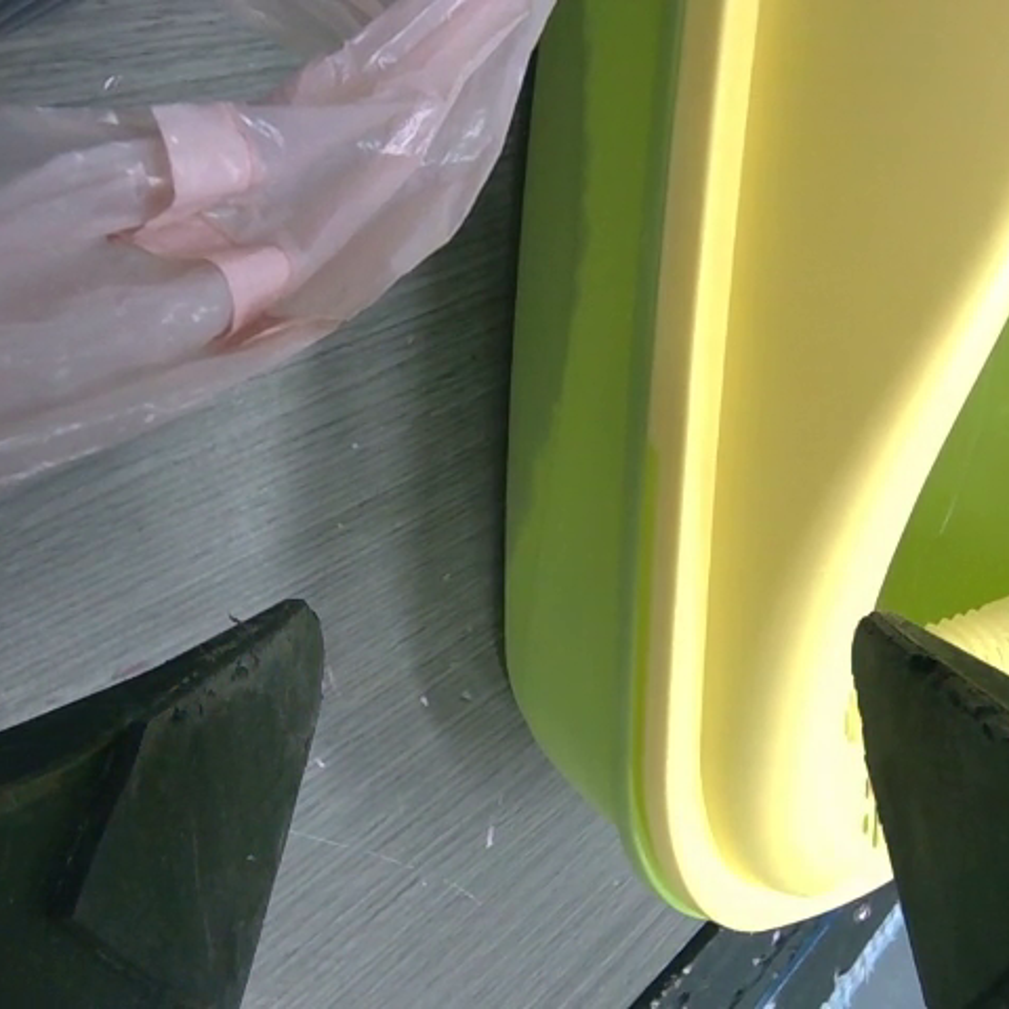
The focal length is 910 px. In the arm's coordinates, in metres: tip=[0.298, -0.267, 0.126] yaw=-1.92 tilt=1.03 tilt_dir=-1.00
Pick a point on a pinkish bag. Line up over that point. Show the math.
Pinkish bag: pixel (24, 295)
Where the gripper would land: (276, 545)
Offset right in the image ≈ -0.085 m
Offset up in the image ≈ 0.043 m
Image right, in the arm's axes = (cos(yaw), sin(yaw)) = (cos(-1.92), sin(-1.92)) = (-0.342, -0.940)
Image up, in the arm's axes = (-sin(yaw), cos(yaw)) = (0.940, -0.342)
Move = offset right × image right + offset up × image up = -0.085 × (-0.342, -0.940) + 0.043 × (0.940, -0.342) = (0.069, 0.065) m
New position = tip + move = (0.298, -0.267) + (0.069, 0.065) = (0.367, -0.202) m
Distance to move = √(0.069² + 0.065²) = 0.095 m
Lined up before the move (within 0.02 m)? 0.095 ≥ 0.02, so no
